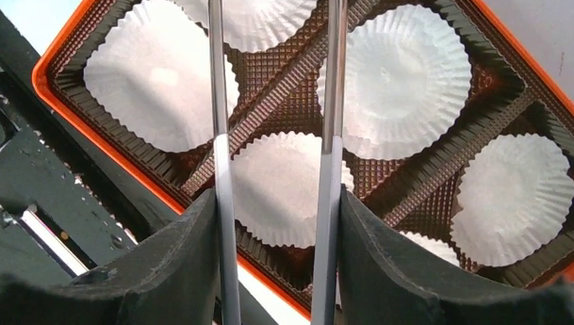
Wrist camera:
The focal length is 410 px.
Input: depth from camera for the point at (90,129)
Answer in cm. Roughly is fine. Answer in JSON.
Output: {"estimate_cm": 23}
Input: Looking at this photo, what's the depth of the point at (106,80) in cm? Roughly is fine. Answer in JSON.
Output: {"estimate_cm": 25}
Input: What's the length of the vector from the point at (423,142) to the point at (480,116) in cm? Roughly is fine. Answer in JSON.
Output: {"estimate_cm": 4}
Input: What's the camera's distance to the point at (480,116) in cm? Roughly is fine. Answer in JSON.
Output: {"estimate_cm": 25}
Input: Which of the two, the point at (57,263) or the point at (423,142), is further from the camera? Answer in JSON.
Output: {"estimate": "point at (57,263)"}
Input: Please identify which of the point at (527,60) and the point at (139,129) is nearest the camera. Answer in JSON.
Output: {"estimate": "point at (527,60)"}
